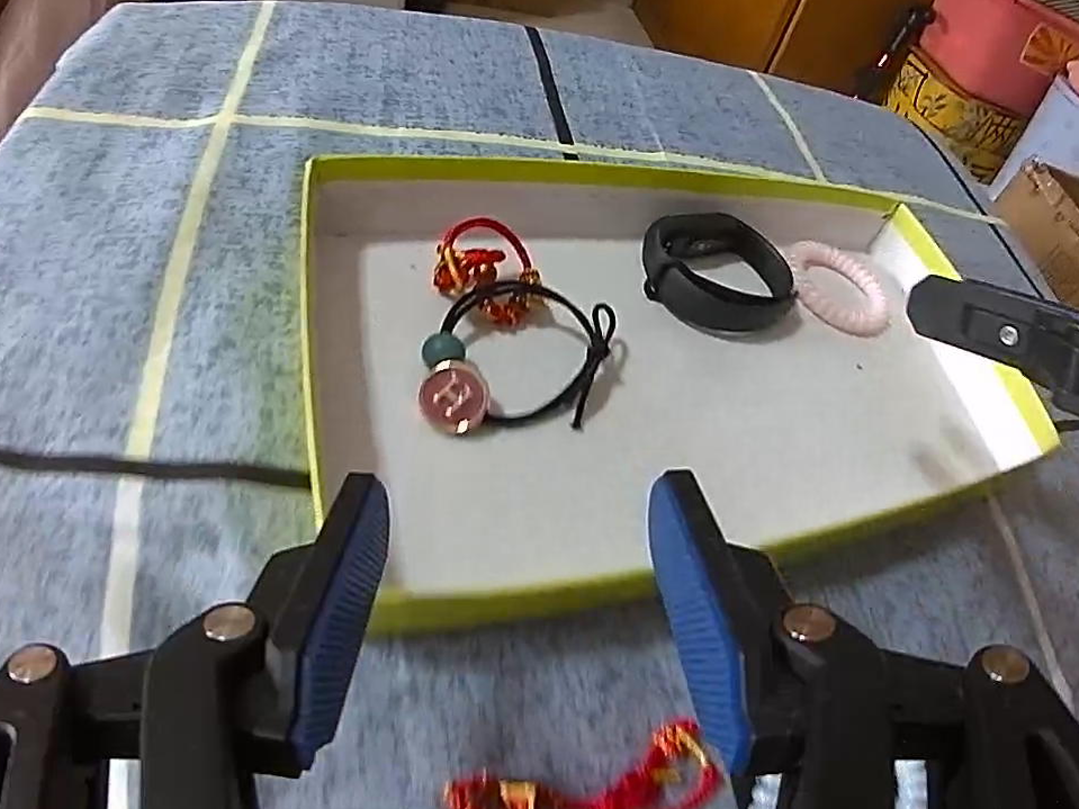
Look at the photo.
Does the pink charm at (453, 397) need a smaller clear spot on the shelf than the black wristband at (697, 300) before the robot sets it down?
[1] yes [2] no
1
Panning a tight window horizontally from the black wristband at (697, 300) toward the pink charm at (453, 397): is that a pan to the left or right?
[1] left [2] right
1
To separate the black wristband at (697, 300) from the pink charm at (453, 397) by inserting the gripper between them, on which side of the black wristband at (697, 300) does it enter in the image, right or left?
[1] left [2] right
1
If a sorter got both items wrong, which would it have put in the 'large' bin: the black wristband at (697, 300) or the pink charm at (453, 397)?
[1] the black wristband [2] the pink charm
2
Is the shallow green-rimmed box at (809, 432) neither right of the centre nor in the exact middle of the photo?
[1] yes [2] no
2
